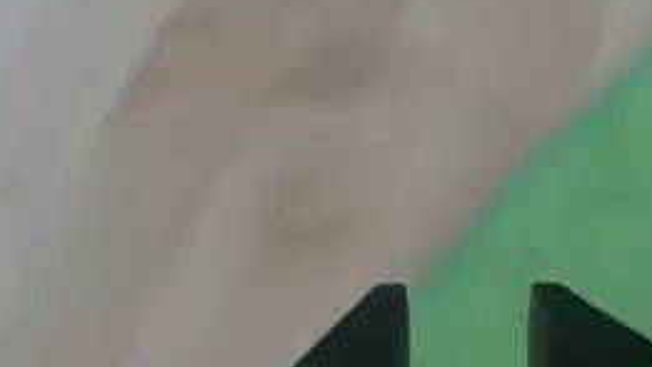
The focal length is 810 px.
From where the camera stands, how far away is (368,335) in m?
0.087

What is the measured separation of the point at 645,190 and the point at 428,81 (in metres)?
0.071

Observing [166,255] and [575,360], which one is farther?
[166,255]

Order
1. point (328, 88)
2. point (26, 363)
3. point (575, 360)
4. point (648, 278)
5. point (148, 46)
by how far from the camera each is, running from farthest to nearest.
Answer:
point (148, 46) → point (328, 88) → point (26, 363) → point (648, 278) → point (575, 360)

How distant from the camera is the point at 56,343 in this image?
223 millimetres

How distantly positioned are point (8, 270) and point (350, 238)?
0.101 meters

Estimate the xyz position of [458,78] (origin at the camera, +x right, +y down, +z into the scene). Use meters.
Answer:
(0.039, -0.031, 0.235)

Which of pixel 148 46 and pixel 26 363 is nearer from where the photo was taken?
pixel 26 363

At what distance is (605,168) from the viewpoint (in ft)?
0.678

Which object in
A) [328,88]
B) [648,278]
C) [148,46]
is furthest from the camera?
[148,46]

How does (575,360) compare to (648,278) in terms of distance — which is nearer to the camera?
(575,360)

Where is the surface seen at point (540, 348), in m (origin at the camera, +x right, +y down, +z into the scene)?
(0.026, 0.020, 0.094)

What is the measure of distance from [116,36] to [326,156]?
96mm

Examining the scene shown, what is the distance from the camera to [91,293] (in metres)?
0.228

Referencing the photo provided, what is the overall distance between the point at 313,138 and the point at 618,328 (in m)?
0.156

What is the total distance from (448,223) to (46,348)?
112 millimetres

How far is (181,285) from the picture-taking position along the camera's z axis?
8.74 inches

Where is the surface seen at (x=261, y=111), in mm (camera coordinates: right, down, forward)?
(-19, -22, 247)

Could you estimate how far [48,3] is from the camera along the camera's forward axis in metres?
0.299

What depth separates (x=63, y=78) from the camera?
0.276 metres

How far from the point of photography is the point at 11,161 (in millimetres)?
263

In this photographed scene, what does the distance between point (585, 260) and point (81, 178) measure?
0.492 feet

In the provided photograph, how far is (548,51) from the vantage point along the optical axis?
231 millimetres
